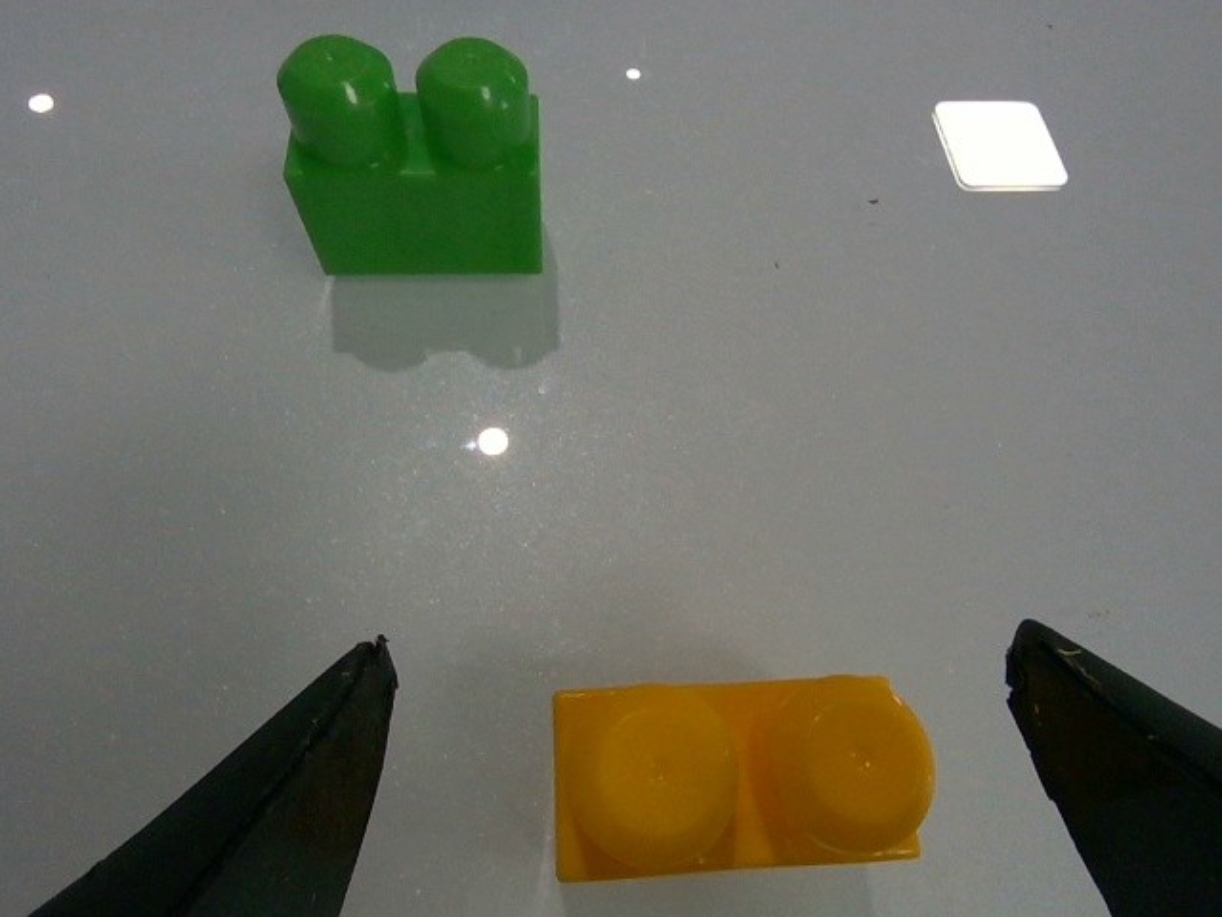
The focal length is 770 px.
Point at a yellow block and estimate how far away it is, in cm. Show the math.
Position in the image: (680, 778)
Edge pixels: (736, 684), (748, 865)
Apparent size = √((748 − 736)² + (865 − 684)²) = 181 px
Actual size ≈ 2.9 cm
Depth = focal length × actual size / apparent size = 770 × 2.9 / 181 = 12.3 cm
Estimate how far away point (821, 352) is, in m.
0.224
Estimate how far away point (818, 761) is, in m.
0.116
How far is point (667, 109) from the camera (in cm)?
26.5
